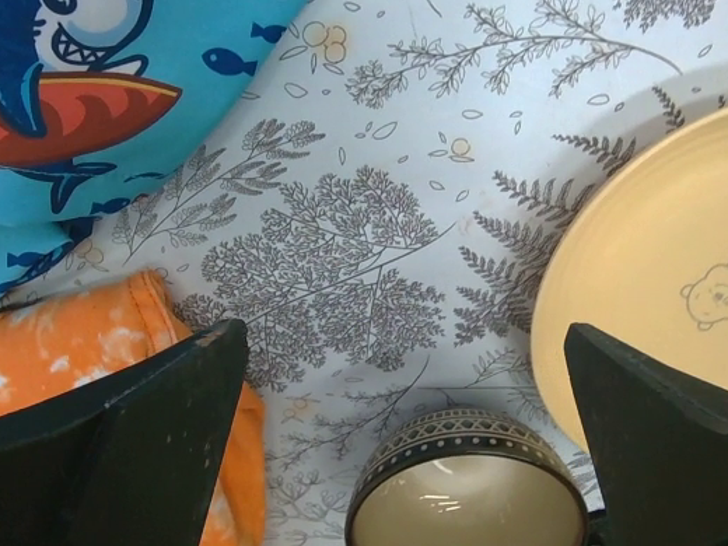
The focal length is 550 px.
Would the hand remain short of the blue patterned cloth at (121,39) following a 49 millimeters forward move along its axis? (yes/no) Yes.
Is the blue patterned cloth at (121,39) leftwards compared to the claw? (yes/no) Yes.
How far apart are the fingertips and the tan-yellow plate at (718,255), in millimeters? ~175 millimeters.
